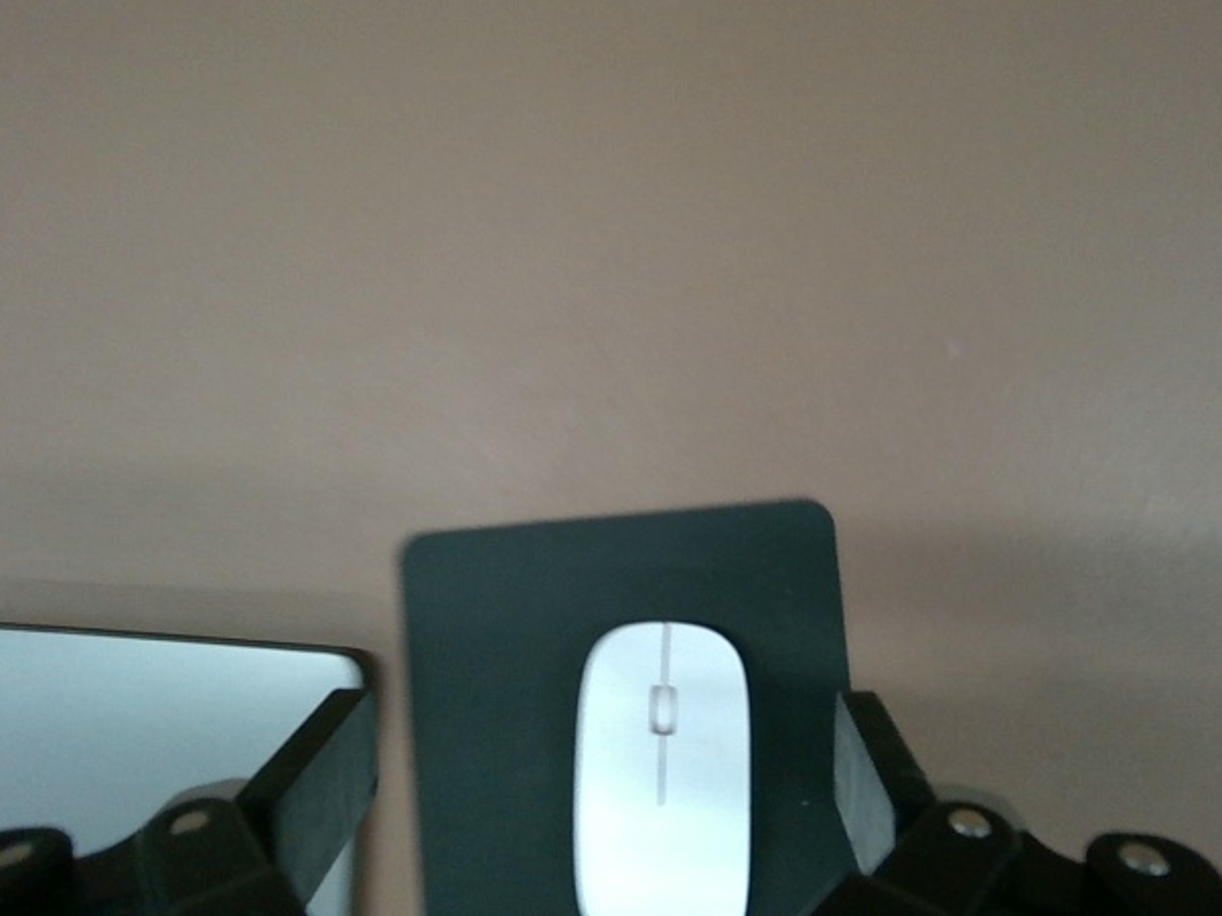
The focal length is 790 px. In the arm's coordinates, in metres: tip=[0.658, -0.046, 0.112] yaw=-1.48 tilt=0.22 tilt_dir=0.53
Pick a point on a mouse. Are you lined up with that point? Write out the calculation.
Mouse: pixel (663, 722)
Going straight down, the gripper lands at: (653, 656)
Offset right in the picture ≈ 0.003 m
Offset up in the picture ≈ -0.021 m
Picture right, in the arm's axes = (cos(yaw), sin(yaw)) = (cos(-1.48), sin(-1.48)) = (0.091, -0.996)
Picture up, in the arm's axes = (-sin(yaw), cos(yaw)) = (0.996, 0.091)
Move = offset right · picture right + offset up · picture up = 0.003 · (0.091, -0.996) + (-0.021) · (0.996, 0.091) = (-0.021, -0.005) m
Target = tip + move = (0.658, -0.046) + (-0.021, -0.005) = (0.637, -0.051) m
Length of the move = √((-0.021)² + (-0.005)²) = 0.022 m
Lined up (within 0.02 m)? 0.022 ≥ 0.02, so no
